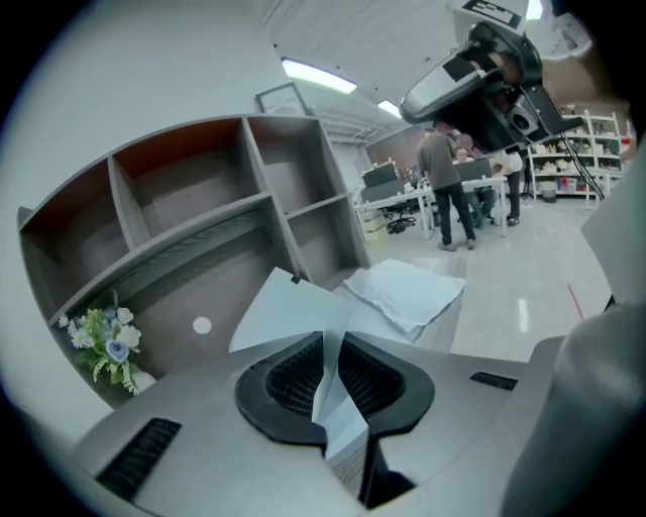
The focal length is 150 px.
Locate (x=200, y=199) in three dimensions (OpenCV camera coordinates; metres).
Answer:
(-0.333, -0.155, 0.323)

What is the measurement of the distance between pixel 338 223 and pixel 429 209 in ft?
8.662

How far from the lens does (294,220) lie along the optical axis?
1.685ft

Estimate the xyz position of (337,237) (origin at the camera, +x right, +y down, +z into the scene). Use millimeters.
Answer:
(47, -82, 617)

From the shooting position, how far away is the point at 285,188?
0.482 m

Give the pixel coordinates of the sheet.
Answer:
(282,314)

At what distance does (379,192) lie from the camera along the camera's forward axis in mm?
2424

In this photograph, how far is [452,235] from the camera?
6.431 ft

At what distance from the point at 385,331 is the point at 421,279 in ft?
0.635

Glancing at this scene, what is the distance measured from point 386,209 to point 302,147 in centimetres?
329.9

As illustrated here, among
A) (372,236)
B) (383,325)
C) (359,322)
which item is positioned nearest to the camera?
(383,325)

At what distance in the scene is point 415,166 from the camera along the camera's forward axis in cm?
202.3

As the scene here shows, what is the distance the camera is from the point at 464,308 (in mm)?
248

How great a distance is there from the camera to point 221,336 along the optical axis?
0.362 m

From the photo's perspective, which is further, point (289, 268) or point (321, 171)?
point (321, 171)

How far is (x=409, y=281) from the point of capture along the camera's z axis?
1.306 feet

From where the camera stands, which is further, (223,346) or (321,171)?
(321,171)

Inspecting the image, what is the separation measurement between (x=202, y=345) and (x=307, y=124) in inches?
29.40
